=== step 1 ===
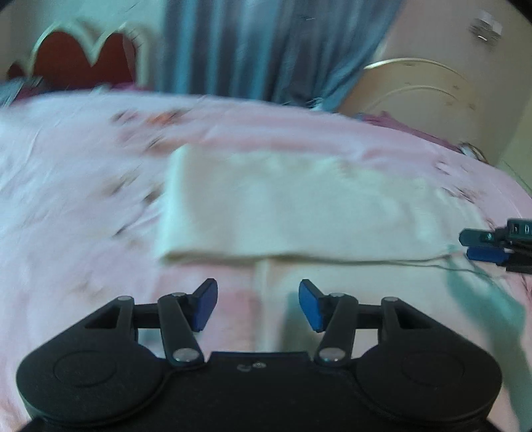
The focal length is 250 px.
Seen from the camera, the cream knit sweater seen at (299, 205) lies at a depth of 0.232m.
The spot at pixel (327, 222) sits 0.222m from the camera.
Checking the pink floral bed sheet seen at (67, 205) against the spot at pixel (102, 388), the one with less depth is the spot at pixel (102, 388).
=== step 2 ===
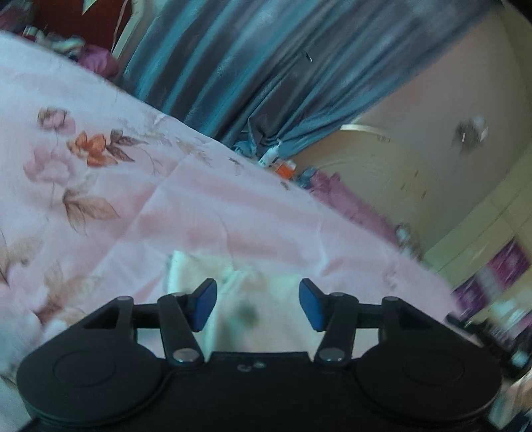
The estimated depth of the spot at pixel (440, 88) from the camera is 1.193m.
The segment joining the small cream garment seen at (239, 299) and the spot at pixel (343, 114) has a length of 1.409m.
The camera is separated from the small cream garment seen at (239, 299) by 0.202m.
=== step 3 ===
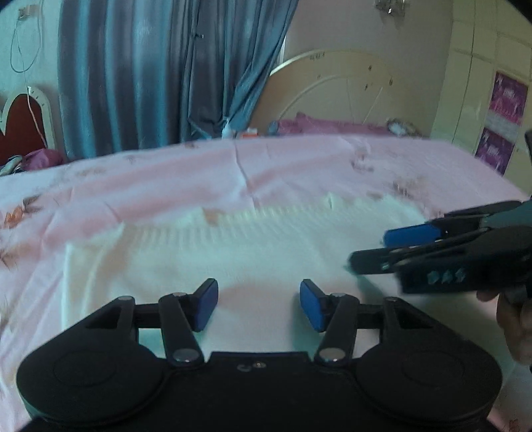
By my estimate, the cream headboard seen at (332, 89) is 1.479m from the camera.
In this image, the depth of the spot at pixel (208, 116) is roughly 1.317m.
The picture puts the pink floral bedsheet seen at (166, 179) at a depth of 0.299m.
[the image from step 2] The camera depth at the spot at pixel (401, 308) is 0.084m.
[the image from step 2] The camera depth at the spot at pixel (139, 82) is 1.082m.
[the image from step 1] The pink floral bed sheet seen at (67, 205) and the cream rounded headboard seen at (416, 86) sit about 1.908m from each other.
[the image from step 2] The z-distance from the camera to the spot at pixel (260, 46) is 1.037m.
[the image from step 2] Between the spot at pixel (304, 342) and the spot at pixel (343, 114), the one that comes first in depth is the spot at pixel (304, 342).
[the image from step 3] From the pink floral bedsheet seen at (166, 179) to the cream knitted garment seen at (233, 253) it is 0.157m.
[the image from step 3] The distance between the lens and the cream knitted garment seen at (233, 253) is 0.209m.
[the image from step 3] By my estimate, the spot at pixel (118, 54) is 0.906m from the camera.
